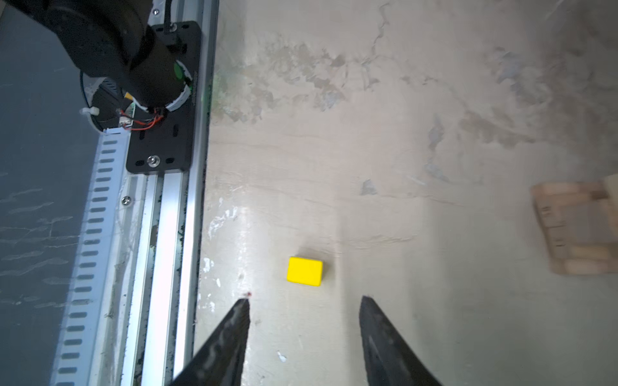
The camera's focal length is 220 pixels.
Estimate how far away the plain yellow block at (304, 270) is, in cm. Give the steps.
Physical size ~ 3.0 cm
Endpoints: (287, 268), (323, 274)
Apparent size = sqrt((323 - 287)**2 + (274 - 268)**2) = 36 px
Distance from the camera = focal length * physical size / apparent size = 220 * 3.0 / 36 = 18.3 cm
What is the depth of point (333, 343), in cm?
19.4
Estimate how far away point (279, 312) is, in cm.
20.4
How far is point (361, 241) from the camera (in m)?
0.21
